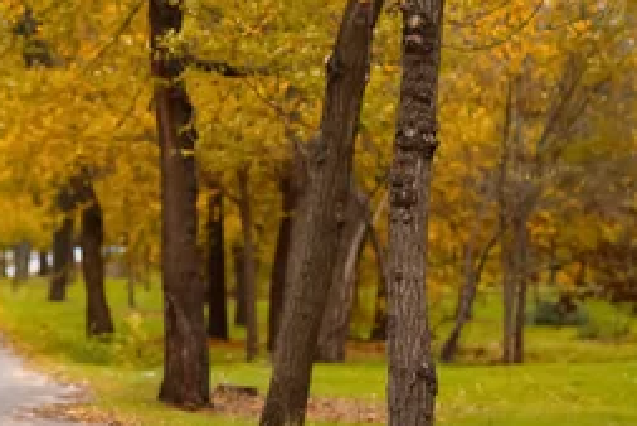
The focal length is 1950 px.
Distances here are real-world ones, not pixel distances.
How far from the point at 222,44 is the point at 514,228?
61.6 feet

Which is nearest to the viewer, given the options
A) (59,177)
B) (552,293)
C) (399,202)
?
(399,202)

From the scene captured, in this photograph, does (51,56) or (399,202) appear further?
(51,56)

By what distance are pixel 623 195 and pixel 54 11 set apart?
2412 centimetres

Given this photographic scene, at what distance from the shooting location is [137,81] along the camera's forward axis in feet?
75.8

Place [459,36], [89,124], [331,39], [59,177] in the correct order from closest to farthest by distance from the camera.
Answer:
1. [331,39]
2. [459,36]
3. [89,124]
4. [59,177]

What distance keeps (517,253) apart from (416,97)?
77.8 feet

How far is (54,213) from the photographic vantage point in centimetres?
4102

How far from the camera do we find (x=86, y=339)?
115ft

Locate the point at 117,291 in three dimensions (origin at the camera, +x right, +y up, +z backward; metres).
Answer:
(-7.87, -3.07, -76.10)

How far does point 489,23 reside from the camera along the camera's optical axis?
1802 cm

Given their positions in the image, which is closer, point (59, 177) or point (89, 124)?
point (89, 124)

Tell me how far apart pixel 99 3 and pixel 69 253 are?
4116 centimetres

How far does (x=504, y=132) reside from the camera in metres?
34.7

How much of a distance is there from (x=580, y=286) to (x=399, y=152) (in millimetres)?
39091

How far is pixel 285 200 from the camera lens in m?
34.9

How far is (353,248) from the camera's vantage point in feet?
111

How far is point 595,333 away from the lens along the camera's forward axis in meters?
47.0

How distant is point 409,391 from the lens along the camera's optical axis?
40.7ft

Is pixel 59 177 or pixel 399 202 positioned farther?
pixel 59 177

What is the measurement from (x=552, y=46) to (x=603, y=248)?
983 inches

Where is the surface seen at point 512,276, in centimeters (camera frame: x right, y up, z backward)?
(351, -113, -3599)

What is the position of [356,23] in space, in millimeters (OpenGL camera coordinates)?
(292, 1452, -14996)
